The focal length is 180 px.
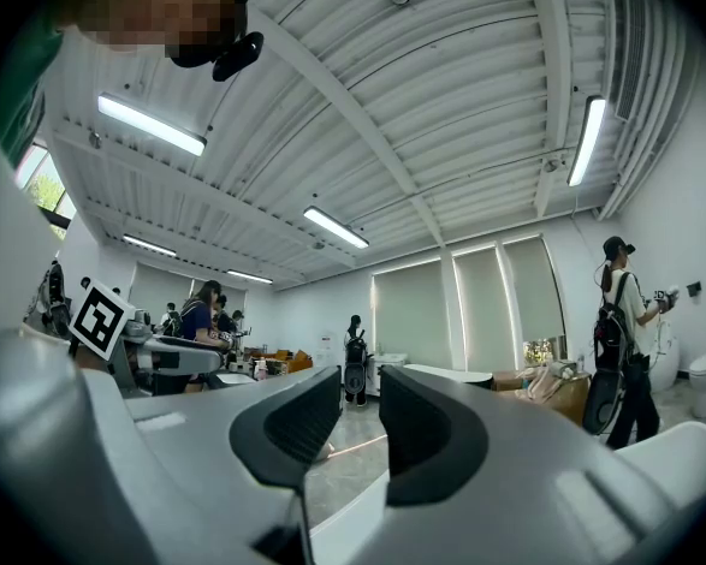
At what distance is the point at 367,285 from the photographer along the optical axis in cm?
401.0

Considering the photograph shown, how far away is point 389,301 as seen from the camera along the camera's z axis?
368.8 centimetres

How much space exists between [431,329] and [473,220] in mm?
2016

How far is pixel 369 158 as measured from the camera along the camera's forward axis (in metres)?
1.65

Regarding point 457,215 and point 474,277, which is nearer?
point 457,215

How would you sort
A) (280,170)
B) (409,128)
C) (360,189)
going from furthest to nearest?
1. (360,189)
2. (280,170)
3. (409,128)

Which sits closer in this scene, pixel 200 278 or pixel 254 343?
pixel 200 278

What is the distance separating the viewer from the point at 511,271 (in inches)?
93.16

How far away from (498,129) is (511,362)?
10.063ft

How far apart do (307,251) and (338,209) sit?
4.960ft

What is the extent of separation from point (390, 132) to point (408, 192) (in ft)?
2.31

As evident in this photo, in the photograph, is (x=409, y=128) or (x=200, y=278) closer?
(x=409, y=128)

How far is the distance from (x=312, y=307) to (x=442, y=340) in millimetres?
3317

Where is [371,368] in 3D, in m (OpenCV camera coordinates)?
(0.300, 1.478, 2.959)

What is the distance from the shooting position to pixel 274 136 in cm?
136.6

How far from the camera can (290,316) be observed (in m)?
5.26

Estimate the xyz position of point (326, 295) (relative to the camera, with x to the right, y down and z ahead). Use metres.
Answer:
(-0.681, 0.324, 4.644)

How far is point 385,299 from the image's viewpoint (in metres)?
3.75

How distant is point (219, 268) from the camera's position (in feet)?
14.88

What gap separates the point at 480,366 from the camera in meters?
2.39

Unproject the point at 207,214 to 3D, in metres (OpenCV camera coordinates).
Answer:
(-2.333, -1.061, 2.374)

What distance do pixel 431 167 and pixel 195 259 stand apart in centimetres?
551.7

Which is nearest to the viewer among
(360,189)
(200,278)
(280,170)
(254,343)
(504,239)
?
(280,170)
